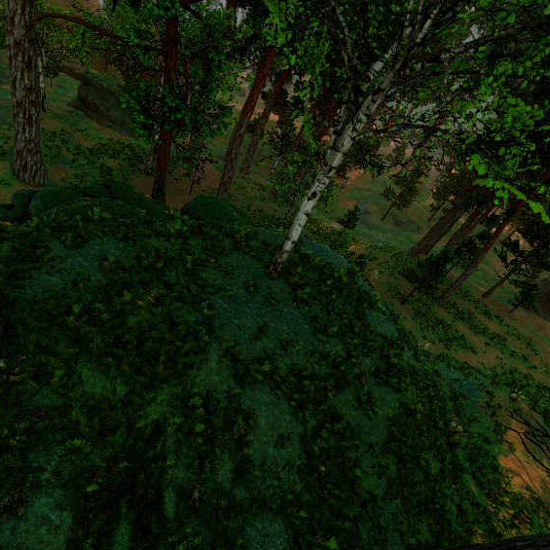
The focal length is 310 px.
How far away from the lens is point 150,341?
744 centimetres

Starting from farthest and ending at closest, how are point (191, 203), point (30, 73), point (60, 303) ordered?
point (30, 73) > point (191, 203) > point (60, 303)

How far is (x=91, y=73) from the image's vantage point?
33410 millimetres

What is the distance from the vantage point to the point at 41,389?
19.4 ft

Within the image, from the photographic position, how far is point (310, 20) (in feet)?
25.3

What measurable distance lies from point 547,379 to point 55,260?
34870 mm

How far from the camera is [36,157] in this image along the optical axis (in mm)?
20404

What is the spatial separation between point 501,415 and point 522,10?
185 feet

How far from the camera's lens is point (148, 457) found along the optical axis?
6102mm

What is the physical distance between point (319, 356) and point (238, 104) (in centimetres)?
6866

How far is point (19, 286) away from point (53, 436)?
3.77m

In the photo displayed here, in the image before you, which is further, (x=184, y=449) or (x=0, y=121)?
(x=0, y=121)

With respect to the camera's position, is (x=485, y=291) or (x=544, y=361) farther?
(x=485, y=291)

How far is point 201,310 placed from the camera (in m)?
8.86

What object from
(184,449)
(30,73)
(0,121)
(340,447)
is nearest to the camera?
(184,449)

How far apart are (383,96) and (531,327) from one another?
113ft

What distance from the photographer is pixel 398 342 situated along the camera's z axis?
1305 cm

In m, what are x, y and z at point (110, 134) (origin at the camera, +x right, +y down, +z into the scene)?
(-17.92, -15.21, 32.83)

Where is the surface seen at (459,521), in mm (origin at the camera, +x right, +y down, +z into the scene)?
(6520, 8730, 11470)

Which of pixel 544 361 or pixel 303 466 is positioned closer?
pixel 303 466

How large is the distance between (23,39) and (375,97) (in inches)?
805

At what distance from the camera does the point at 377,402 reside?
34.7ft

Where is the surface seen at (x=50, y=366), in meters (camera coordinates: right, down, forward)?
(-4.63, 1.88, 6.20)
